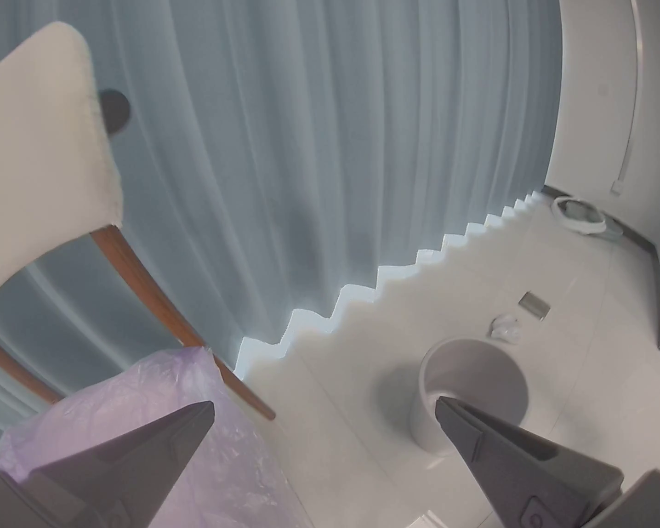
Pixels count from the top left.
depth reading for the spot at pixel (169, 255): 0.420 m
depth order the spot at pixel (517, 345) vs the spot at pixel (256, 139) - farther: the spot at pixel (517, 345)
more remote of the spot at pixel (424, 481) and the spot at pixel (428, 245): the spot at pixel (428, 245)
viewer distance to the spot at pixel (475, 237): 1.173 m
depth reading for the spot at pixel (509, 399): 0.372 m
distance from the spot at pixel (424, 481) to the spot at pixel (169, 255): 0.742 m
